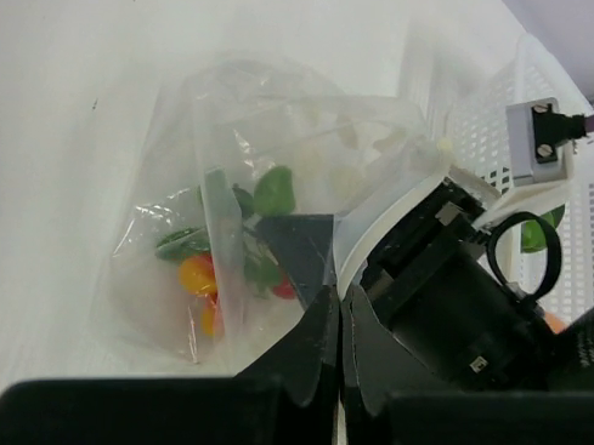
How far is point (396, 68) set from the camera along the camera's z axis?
460 millimetres

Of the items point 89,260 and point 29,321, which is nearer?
point 29,321

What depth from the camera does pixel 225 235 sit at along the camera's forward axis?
303 millimetres

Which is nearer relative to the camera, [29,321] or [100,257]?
[29,321]

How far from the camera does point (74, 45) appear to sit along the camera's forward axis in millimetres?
269

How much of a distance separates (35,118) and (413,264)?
0.658 feet

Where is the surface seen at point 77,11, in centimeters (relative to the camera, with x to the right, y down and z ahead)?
(-12.0, -11.6, 27.3)

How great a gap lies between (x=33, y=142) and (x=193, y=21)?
134mm

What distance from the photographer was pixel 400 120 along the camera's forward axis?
449 millimetres

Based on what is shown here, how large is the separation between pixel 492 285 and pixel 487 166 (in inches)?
8.96

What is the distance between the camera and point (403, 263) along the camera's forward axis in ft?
0.708

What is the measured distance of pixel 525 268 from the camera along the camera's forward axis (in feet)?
1.784

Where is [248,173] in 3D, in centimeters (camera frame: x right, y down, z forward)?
(-3.2, -3.3, 32.7)

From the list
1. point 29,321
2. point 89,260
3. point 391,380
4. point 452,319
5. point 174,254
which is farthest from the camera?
point 174,254

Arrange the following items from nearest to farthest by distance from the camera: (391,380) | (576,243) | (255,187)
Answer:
(391,380) → (255,187) → (576,243)

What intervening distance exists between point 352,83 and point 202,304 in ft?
0.775

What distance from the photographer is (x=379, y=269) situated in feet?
0.715

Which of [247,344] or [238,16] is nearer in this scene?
[247,344]

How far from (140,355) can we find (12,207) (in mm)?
97

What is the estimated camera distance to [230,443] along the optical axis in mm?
32

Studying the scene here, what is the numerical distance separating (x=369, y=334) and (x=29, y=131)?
0.220 meters

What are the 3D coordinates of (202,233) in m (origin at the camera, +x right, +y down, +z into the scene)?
(-0.057, 0.007, 0.295)

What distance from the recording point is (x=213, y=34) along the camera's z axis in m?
0.328
